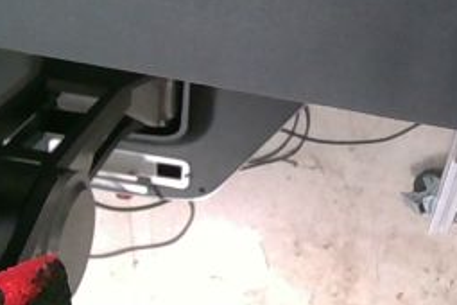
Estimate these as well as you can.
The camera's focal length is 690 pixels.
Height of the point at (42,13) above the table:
0 centimeters
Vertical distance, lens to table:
21 centimeters
